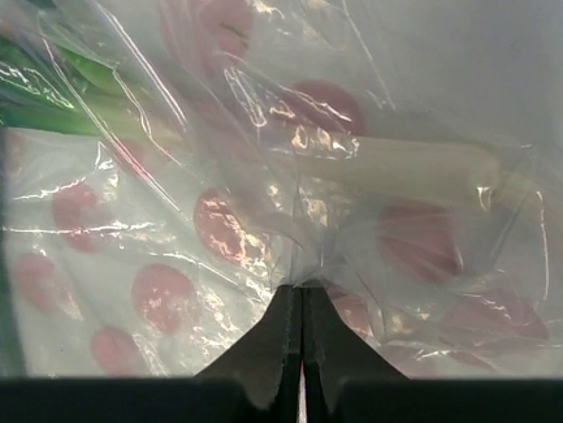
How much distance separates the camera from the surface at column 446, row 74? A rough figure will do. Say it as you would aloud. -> Four inches
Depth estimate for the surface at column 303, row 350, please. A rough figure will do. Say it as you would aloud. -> Four inches
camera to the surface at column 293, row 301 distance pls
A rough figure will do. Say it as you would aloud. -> Five inches
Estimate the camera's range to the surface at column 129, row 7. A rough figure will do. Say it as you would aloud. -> Five inches
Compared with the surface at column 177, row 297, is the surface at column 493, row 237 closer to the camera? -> Yes
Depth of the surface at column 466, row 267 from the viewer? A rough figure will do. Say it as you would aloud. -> Five inches
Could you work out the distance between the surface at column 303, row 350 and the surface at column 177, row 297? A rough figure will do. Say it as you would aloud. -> Three inches
